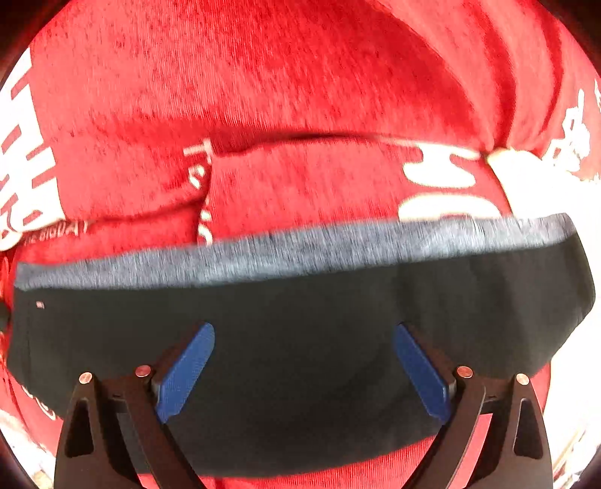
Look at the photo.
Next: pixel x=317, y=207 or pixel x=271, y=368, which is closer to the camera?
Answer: pixel x=271, y=368
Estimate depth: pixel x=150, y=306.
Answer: 0.155 m
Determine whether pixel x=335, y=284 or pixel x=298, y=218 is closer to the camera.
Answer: pixel x=335, y=284
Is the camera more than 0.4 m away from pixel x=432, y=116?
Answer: no
